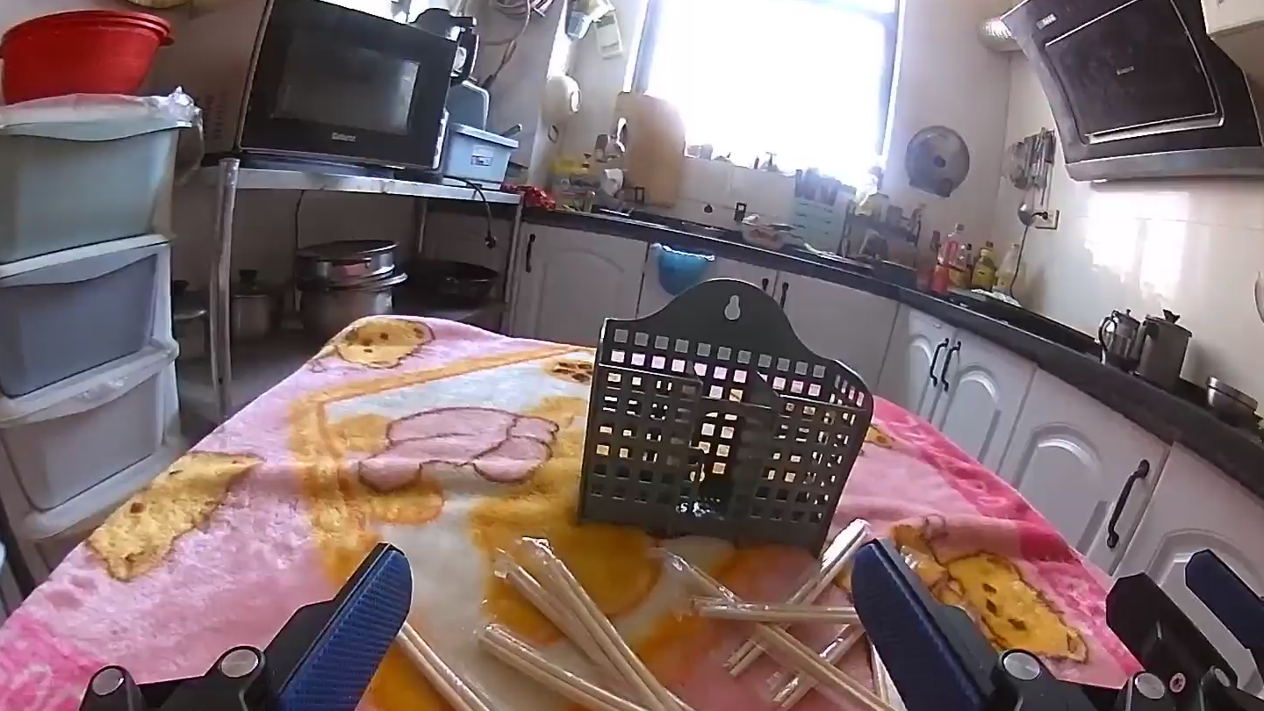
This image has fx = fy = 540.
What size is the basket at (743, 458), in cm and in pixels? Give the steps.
Physical span ~ 17.6 cm
Edges: (714, 537), (747, 283)
Apparent span = sqrt((747 - 714)**2 + (537 - 283)**2) = 256 px
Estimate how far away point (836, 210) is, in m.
1.992
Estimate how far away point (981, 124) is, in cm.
172.9
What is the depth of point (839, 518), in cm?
39.8
